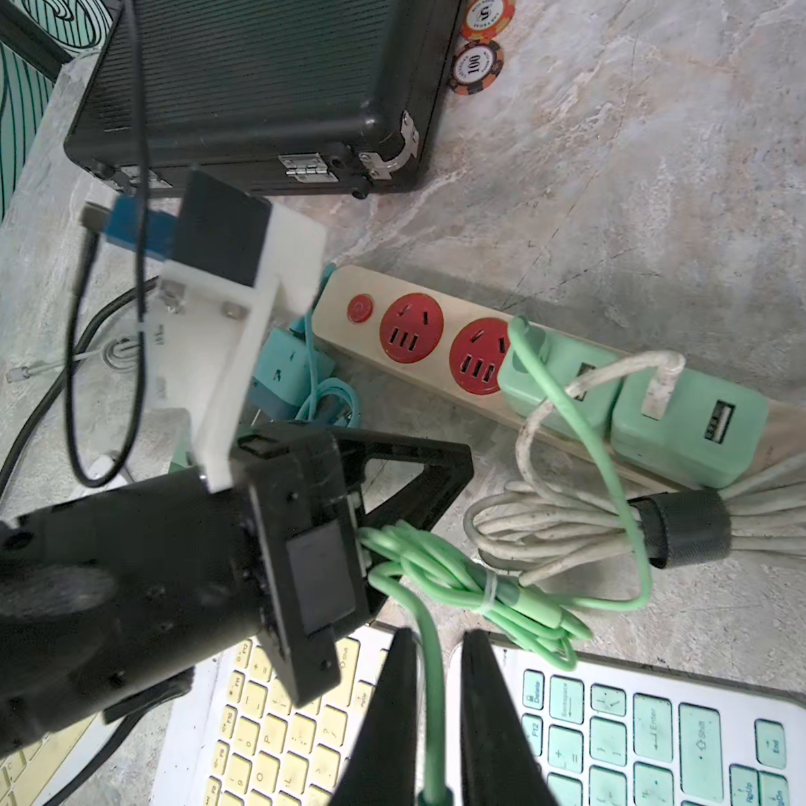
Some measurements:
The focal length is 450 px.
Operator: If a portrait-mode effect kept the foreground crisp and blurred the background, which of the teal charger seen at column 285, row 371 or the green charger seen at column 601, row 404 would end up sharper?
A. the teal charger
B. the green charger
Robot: B
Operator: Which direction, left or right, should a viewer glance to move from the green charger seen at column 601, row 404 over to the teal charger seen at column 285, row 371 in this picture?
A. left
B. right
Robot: A
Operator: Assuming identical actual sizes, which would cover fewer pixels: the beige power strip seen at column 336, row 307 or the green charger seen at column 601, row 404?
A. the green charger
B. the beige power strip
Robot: B
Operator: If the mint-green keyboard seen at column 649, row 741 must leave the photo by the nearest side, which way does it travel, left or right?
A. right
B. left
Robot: A
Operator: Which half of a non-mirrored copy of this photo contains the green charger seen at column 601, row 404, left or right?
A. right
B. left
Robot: A
